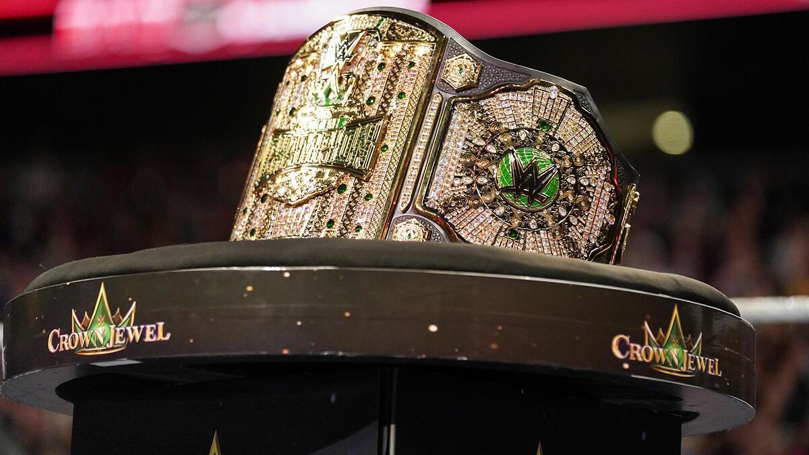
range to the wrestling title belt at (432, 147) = 1.8 m
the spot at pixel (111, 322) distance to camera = 1.6 m
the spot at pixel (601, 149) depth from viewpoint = 1.9 m
